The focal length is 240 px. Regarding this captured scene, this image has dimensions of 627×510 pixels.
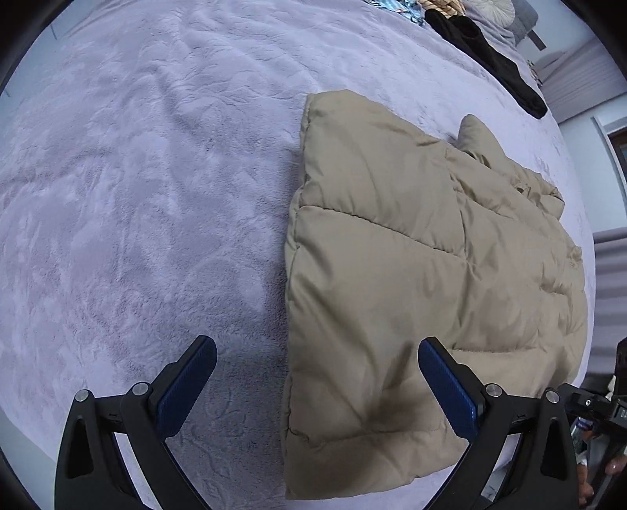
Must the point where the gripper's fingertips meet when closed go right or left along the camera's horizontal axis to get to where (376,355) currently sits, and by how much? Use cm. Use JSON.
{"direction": "right", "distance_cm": 2.9}

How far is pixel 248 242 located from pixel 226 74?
0.567ft

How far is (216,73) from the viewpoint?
0.528ft

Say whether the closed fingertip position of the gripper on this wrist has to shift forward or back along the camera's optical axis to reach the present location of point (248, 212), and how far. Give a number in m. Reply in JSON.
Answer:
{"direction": "forward", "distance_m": 0.025}

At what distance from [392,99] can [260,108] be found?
15.5 centimetres

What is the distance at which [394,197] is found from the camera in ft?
0.395

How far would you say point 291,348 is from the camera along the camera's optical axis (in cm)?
10.2

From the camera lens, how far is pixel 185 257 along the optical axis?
0.452 ft

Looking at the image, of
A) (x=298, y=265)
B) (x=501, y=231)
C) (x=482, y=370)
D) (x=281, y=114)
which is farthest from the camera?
(x=281, y=114)

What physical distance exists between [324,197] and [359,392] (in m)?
0.093

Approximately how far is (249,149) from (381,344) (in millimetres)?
161

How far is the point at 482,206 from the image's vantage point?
15.0 cm

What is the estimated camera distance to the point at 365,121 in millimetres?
123

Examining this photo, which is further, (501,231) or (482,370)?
(501,231)

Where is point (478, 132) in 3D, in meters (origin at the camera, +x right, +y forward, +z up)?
(0.183, 0.193, 0.153)

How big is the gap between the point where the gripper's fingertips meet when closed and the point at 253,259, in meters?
0.059

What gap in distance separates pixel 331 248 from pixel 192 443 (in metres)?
0.148

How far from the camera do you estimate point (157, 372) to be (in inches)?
4.57

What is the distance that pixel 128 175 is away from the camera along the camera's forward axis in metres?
0.135

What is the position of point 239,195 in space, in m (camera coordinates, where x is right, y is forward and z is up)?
(-0.052, 0.157, 0.050)

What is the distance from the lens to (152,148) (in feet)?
0.473

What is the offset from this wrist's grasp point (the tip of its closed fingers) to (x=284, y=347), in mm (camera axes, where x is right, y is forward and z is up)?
(-19, 13, -14)

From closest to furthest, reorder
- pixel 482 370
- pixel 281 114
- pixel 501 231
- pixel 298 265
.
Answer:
pixel 298 265 → pixel 482 370 → pixel 501 231 → pixel 281 114

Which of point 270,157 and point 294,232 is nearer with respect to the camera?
point 294,232

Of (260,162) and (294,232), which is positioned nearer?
(294,232)

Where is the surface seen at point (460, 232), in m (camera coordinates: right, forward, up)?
(0.093, 0.134, 0.023)

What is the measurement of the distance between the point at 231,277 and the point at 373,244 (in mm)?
88
